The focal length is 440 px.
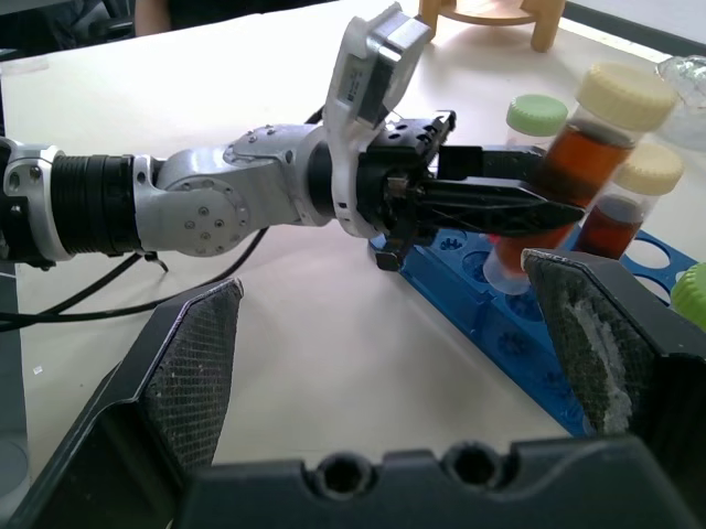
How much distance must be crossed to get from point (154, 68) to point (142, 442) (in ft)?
2.006

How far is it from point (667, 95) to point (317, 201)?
16.0cm

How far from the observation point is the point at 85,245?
0.748 ft

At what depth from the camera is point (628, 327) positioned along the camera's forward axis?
2.54 inches

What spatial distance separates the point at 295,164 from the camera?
225mm

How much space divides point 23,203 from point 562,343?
0.788 ft

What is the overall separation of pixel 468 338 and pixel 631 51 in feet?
1.996

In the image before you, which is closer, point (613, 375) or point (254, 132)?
point (613, 375)

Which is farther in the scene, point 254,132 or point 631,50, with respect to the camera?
point 631,50

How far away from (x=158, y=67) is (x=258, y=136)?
16.49 inches

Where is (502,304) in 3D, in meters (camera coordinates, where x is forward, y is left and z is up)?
(0.240, -0.085, -0.022)

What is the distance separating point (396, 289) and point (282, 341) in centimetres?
9.1

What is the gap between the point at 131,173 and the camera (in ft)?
0.736

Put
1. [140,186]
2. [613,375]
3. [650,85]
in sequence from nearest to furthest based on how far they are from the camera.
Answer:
[613,375]
[650,85]
[140,186]

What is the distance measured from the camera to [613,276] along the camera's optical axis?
0.075 metres

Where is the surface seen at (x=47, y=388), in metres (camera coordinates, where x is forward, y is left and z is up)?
(0.253, 0.178, -0.073)

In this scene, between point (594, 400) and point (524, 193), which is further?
point (524, 193)

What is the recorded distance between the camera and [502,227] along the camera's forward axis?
0.675 ft

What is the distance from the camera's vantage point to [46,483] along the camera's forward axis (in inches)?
2.08

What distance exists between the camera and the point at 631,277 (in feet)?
0.243

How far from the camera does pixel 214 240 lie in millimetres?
240

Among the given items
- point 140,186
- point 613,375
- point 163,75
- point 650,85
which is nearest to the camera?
point 613,375

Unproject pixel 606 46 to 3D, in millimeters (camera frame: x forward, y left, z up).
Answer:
(660, -395, 335)
